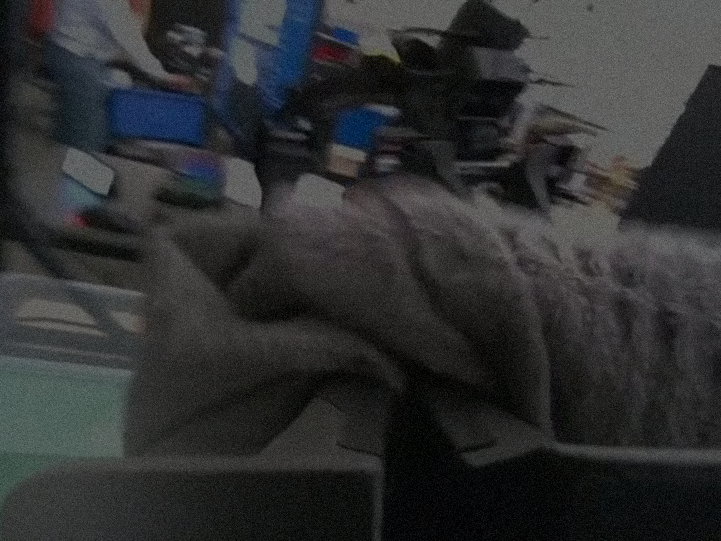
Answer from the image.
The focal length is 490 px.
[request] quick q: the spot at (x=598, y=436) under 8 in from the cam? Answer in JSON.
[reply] {"result": true}
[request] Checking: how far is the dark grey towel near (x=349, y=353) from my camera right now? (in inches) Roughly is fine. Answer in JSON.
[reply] {"result_in": 3}
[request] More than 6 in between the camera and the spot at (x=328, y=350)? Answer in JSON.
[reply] {"result": false}
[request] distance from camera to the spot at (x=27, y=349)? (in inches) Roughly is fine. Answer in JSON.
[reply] {"result_in": 26}
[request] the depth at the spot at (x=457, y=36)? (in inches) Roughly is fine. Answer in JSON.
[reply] {"result_in": 17}
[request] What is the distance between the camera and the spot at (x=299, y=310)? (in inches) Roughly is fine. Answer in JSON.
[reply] {"result_in": 4}
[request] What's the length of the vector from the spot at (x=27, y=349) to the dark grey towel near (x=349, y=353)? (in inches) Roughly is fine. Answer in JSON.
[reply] {"result_in": 29}
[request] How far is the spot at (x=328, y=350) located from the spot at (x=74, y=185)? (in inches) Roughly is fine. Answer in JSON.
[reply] {"result_in": 53}
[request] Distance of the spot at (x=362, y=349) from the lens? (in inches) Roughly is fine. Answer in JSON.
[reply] {"result_in": 3}
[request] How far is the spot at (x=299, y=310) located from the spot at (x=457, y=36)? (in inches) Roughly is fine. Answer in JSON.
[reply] {"result_in": 16}
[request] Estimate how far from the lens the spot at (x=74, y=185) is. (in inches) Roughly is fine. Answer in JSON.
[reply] {"result_in": 47}
